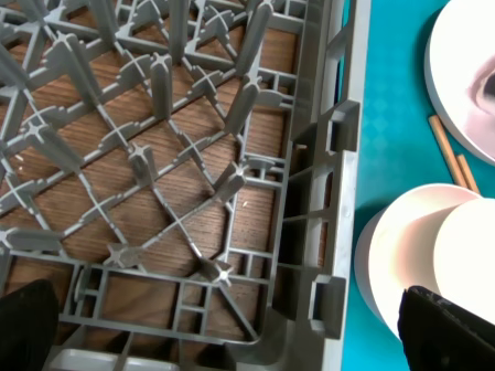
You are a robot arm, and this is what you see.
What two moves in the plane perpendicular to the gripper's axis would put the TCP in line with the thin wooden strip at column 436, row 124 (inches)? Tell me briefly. You'd move 7.1 in right and 1.0 in down.
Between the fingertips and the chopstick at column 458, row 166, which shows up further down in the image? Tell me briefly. In the image, the fingertips appear further down.
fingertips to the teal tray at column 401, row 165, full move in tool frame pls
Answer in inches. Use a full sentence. It's 5.8 in right, 2.2 in down and 8.2 in forward in the gripper's frame.
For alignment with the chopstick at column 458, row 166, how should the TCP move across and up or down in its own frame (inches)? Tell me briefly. Move the gripper 7.7 in right and 2.2 in down.
